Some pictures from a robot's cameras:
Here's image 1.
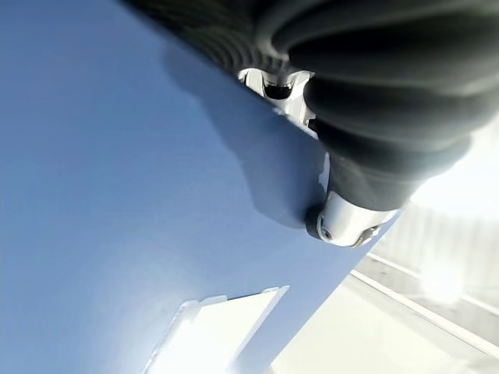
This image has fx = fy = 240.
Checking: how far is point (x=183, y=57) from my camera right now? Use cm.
6.8 centimeters
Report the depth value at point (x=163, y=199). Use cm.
8.5 centimeters
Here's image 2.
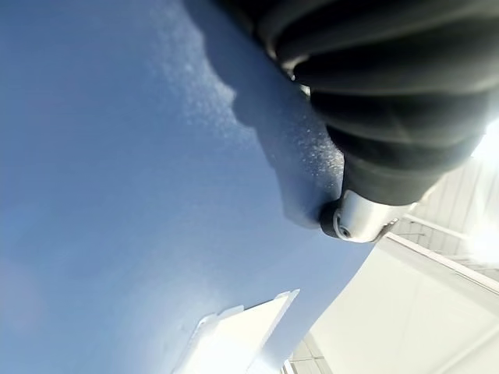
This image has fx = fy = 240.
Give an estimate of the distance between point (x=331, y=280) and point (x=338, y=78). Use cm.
15.0 centimeters
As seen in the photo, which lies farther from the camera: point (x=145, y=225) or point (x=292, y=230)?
Point (x=292, y=230)
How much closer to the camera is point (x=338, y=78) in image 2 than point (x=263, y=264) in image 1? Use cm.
7.4 centimeters
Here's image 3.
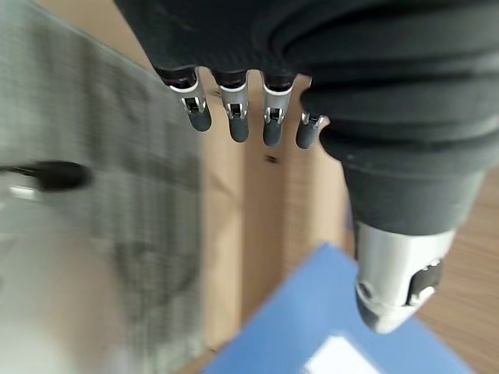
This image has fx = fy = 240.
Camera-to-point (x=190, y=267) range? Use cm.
82.4 centimeters
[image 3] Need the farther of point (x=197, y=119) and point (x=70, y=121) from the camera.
Point (x=70, y=121)
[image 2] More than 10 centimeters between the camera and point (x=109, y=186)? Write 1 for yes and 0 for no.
0
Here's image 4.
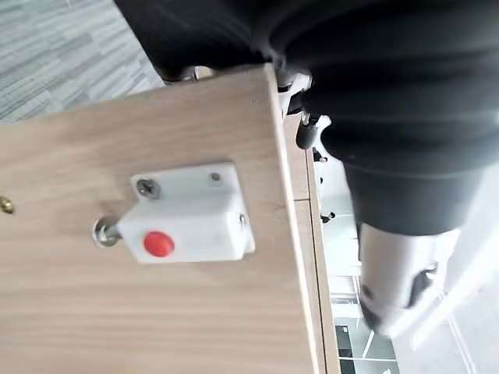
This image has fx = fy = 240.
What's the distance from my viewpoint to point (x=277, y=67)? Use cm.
7.9 centimeters
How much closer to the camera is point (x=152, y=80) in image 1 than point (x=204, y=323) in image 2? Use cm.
4.9 centimeters
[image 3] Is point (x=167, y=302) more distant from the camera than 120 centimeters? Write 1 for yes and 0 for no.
0
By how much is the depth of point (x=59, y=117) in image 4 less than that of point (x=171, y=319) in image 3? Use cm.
70.6 centimeters
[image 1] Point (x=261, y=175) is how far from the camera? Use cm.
10.1 centimeters
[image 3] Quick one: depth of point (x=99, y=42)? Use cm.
55.2 centimeters
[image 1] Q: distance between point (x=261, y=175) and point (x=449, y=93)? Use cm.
6.3 centimeters
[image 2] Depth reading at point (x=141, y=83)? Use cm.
6.1 centimeters
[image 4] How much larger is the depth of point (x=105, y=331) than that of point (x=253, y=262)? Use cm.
3.7 centimeters
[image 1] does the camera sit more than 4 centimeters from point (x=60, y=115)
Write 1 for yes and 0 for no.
1
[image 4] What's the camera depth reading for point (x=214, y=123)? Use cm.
9.0 centimeters
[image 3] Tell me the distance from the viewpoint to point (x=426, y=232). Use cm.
6.5 centimeters
